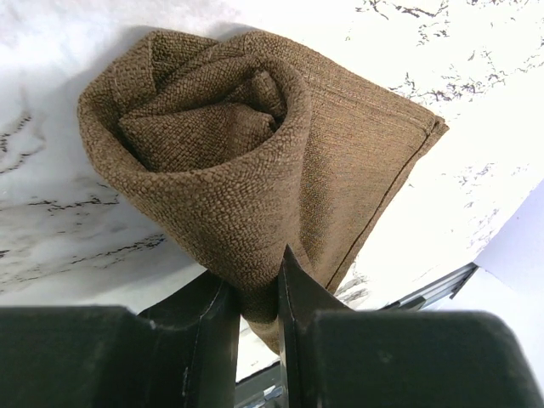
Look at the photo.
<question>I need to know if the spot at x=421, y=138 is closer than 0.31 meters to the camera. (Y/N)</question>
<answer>Y</answer>
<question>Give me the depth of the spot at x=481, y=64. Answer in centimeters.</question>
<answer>Its depth is about 18.8 centimeters.</answer>
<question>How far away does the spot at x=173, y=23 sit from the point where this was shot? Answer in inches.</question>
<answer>The depth is 3.3 inches.</answer>
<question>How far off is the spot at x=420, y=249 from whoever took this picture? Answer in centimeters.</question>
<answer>It's 35.4 centimeters away.</answer>
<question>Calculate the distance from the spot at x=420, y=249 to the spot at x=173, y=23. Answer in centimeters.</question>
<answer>About 33.9 centimeters.</answer>
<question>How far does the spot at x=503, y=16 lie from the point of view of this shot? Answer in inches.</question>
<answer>The depth is 6.8 inches.</answer>
